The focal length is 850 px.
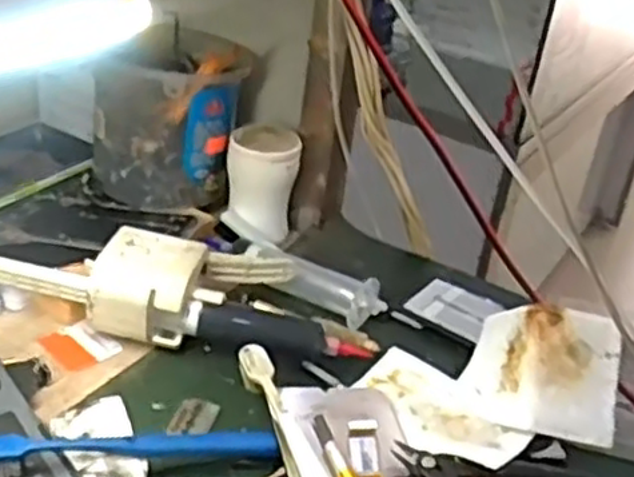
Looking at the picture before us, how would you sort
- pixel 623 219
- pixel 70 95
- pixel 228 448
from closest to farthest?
pixel 228 448
pixel 70 95
pixel 623 219

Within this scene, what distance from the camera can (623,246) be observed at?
8.190 ft

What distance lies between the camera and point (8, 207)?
640mm

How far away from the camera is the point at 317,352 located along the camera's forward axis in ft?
1.70

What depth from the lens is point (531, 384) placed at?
19.66 inches

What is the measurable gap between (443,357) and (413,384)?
0.130 feet

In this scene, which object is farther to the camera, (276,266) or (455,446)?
(276,266)

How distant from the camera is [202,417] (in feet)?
1.59

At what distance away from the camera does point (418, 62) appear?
48.96 inches

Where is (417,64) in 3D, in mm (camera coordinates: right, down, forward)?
(146, -254, 1240)

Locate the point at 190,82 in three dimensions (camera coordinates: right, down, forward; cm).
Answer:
(-9.1, -11.2, 60.0)

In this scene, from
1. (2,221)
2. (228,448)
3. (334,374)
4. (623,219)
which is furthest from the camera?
(623,219)

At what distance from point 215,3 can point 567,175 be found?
5.653ft

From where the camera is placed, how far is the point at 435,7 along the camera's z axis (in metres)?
1.26

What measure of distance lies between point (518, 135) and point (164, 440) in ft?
2.94

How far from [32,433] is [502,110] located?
0.94 metres

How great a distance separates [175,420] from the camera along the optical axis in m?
0.48

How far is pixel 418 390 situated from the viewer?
0.52m

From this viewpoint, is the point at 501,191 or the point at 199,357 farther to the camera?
the point at 501,191

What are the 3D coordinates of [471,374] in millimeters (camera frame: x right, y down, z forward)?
(94, 83, 534)

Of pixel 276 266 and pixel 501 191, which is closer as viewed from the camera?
pixel 276 266

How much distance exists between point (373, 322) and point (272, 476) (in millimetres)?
166

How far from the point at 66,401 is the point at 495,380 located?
0.25 m
